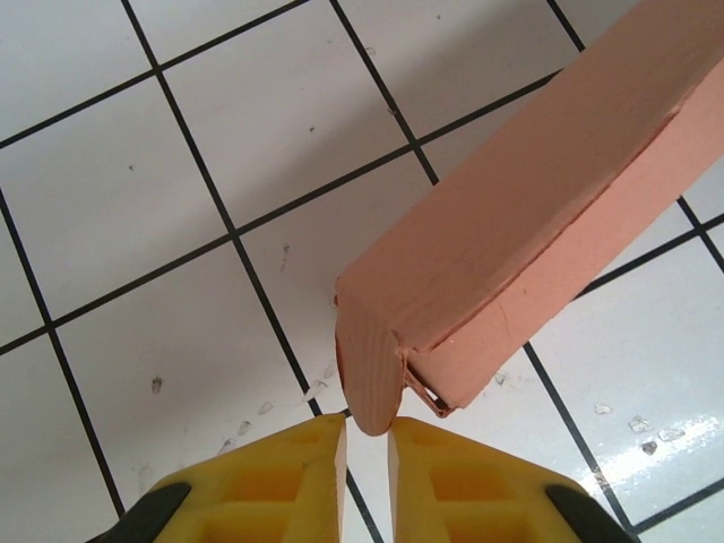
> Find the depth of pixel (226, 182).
about 22.3 cm
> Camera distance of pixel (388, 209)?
about 21.8 cm
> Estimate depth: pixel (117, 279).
about 21.8 cm
